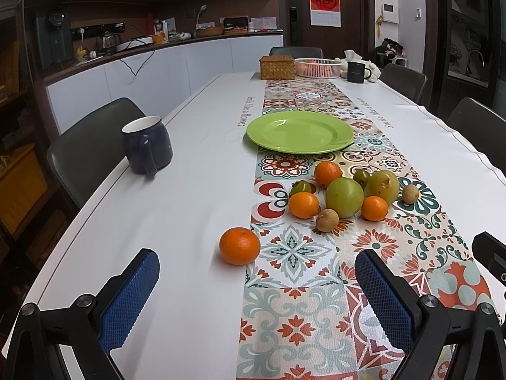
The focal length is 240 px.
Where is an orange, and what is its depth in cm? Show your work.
Pixel: (239, 244)
Edges: (219, 246), (260, 246)
Size in pixels = 260 - 219 = 41 px
Physical size ~ 4.0 cm
Distance from the camera = focal length * physical size / size in pixels = 240 * 4.0 / 41 = 23.4 cm
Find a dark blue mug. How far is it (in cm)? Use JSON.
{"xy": [147, 144], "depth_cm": 35.1}
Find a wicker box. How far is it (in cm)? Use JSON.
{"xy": [278, 65], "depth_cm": 97.7}
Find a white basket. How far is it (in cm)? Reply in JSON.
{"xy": [308, 67], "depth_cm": 100.7}
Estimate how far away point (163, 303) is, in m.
0.201
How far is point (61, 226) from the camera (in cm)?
101.5
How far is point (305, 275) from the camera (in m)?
0.224
